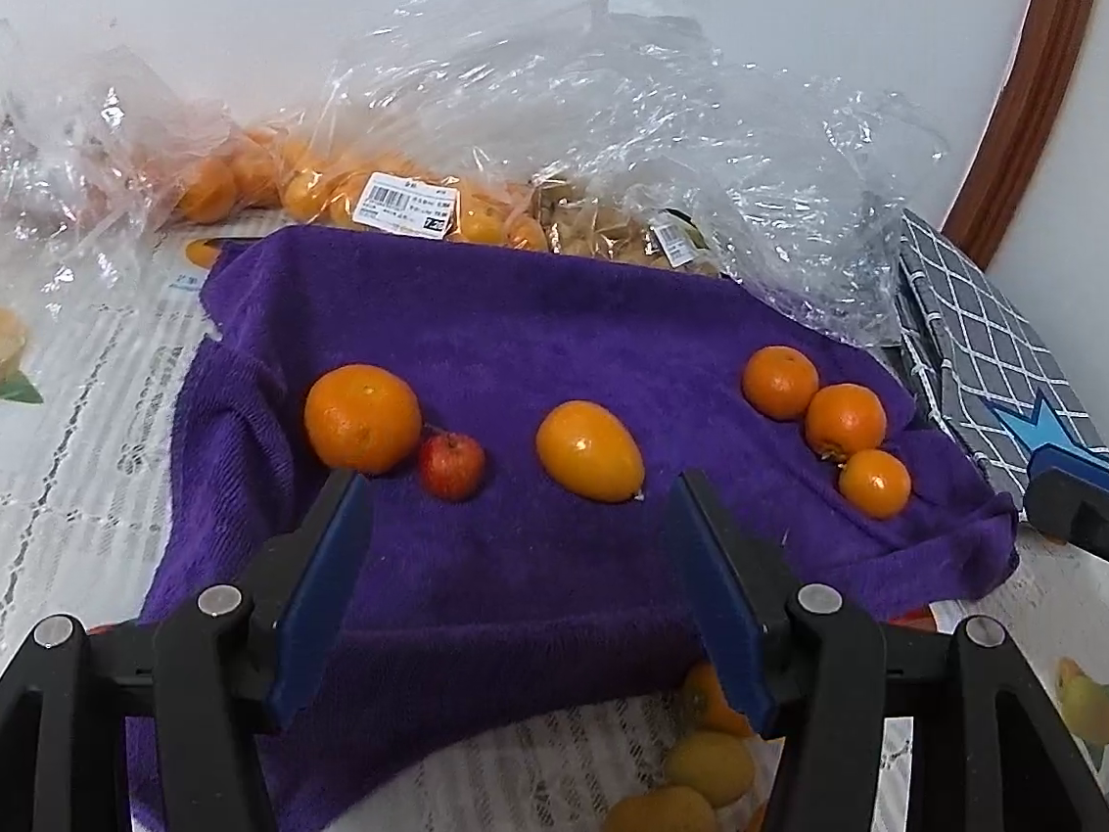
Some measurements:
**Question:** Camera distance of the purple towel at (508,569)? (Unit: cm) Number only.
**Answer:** 18.5

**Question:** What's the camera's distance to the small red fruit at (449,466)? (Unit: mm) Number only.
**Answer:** 196

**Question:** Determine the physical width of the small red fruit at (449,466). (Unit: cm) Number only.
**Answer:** 2.3

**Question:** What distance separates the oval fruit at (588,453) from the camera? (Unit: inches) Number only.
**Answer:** 8.2

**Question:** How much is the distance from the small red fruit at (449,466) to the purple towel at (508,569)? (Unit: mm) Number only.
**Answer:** 39

